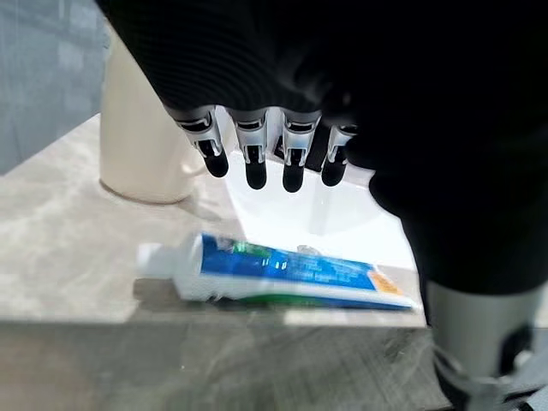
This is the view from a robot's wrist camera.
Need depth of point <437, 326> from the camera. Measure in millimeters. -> 88 millimeters.
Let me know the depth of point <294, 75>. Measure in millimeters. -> 62 millimeters.
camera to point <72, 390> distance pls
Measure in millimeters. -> 139 millimeters.
